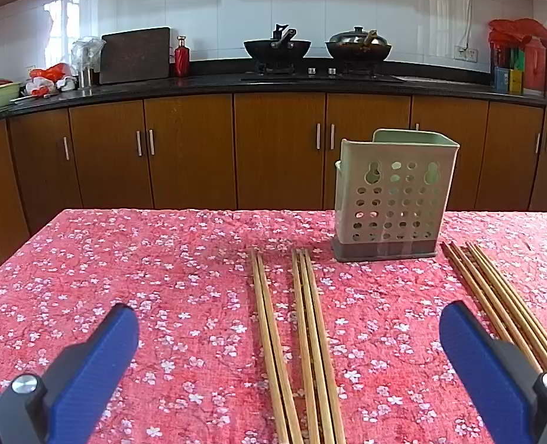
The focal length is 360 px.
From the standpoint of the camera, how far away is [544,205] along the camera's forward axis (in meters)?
1.64

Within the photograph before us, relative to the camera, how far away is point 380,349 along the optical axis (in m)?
0.28

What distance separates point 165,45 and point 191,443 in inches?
77.15

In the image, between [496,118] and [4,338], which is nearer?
[4,338]

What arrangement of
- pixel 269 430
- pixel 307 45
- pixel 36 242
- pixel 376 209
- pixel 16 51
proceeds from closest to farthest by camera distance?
pixel 269 430 → pixel 376 209 → pixel 36 242 → pixel 307 45 → pixel 16 51

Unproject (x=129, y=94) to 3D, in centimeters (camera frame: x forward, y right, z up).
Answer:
(137.2, -60.7, 52.8)

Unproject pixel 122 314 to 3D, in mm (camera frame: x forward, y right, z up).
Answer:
(104, -47, -29)

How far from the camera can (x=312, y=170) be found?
1.54m

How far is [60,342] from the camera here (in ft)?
0.92

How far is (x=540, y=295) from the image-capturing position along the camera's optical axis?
0.32 meters

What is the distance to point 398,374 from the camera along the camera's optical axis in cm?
25.8

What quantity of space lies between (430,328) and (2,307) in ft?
1.44

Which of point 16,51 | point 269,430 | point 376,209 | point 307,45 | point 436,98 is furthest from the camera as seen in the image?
point 16,51

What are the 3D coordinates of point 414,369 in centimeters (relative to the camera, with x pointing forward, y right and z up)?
(25.9, 11.1, -12.0)

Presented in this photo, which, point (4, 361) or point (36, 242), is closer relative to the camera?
point (4, 361)

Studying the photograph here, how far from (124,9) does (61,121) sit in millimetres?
818

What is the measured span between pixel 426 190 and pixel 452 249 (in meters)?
0.11

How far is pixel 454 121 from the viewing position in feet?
4.75

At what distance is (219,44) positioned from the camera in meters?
1.80

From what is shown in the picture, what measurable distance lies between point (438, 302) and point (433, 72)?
6.464 ft

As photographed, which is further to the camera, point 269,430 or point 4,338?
point 4,338

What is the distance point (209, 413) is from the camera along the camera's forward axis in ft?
0.75

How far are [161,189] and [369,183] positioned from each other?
51.88 inches
